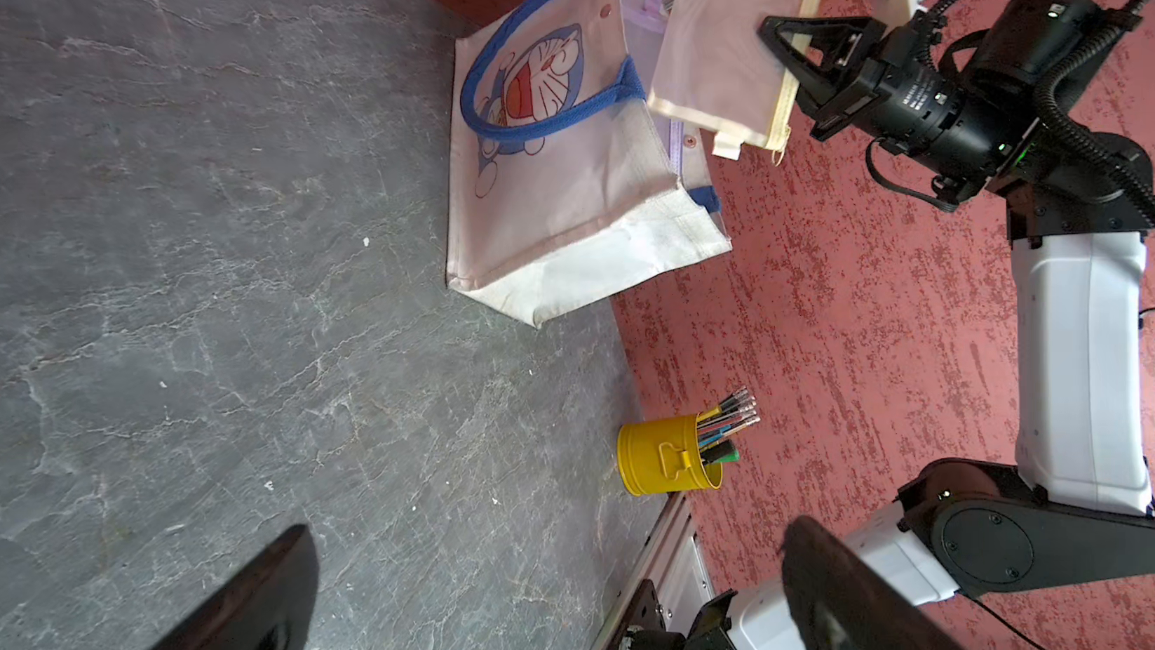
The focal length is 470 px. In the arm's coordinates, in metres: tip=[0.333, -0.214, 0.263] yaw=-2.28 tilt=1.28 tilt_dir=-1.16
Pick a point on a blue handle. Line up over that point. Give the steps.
Blue handle: at (624, 88)
Spot straight below the gripper: (98, 576)
Gap right in the picture ≈ 0.139 m
Gap up in the picture ≈ 0.306 m
Picture right, in the arm's axes = (cos(yaw), sin(yaw)) = (cos(-2.28), sin(-2.28)) = (-0.651, -0.759)
Picture up, in the arm's axes = (-sin(yaw), cos(yaw)) = (0.759, -0.651)
Move = gap right × picture right + gap up × picture up = 0.139 × (-0.651, -0.759) + 0.306 × (0.759, -0.651) = (0.142, -0.305) m
Goal = tip + move = (0.333, -0.214) + (0.142, -0.305) = (0.475, -0.519) m
Distance to move = √(0.142² + (-0.305)²) = 0.336 m
Lined up already (within 0.02 m)? 0.336 ≥ 0.02, so no
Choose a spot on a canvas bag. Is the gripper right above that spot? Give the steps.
Canvas bag: at (578, 216)
Spot straight below the gripper: (98, 576)
Gap right in the picture ≈ 0.185 m
Gap up in the picture ≈ 0.251 m
Picture right, in the arm's axes = (cos(yaw), sin(yaw)) = (cos(-2.28), sin(-2.28)) = (-0.651, -0.759)
Picture up, in the arm's axes = (-sin(yaw), cos(yaw)) = (0.759, -0.651)
Move = gap right × picture right + gap up × picture up = 0.185 × (-0.651, -0.759) + 0.251 × (0.759, -0.651) = (0.070, -0.304) m
Goal = tip + move = (0.333, -0.214) + (0.070, -0.304) = (0.403, -0.518) m
Distance to move = √(0.070² + (-0.304)²) = 0.312 m
Lined up (within 0.02 m)? 0.312 ≥ 0.02, so no
